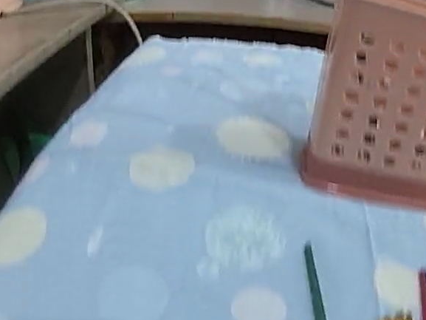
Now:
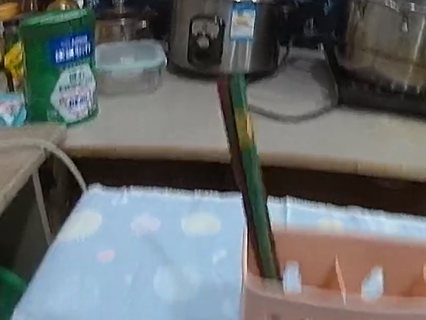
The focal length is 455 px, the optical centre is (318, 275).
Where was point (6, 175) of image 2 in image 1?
[67, 20]
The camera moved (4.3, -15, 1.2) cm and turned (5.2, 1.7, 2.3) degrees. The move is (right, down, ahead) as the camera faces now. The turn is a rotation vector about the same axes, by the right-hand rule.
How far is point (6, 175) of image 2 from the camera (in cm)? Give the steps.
Same point in image 1: (67, 20)
Lens distortion: too large to triangulate
Depth by eye: about 45.7 cm
